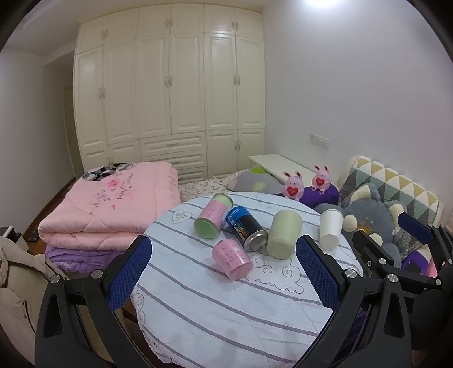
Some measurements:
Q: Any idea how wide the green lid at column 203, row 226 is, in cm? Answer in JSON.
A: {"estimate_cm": 6.5}
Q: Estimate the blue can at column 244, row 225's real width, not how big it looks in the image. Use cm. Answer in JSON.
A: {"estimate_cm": 6.0}
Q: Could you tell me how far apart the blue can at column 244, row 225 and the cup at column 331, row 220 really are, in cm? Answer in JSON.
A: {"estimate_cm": 22.4}
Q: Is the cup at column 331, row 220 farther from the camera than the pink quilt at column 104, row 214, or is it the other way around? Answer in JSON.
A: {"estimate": "pink quilt"}
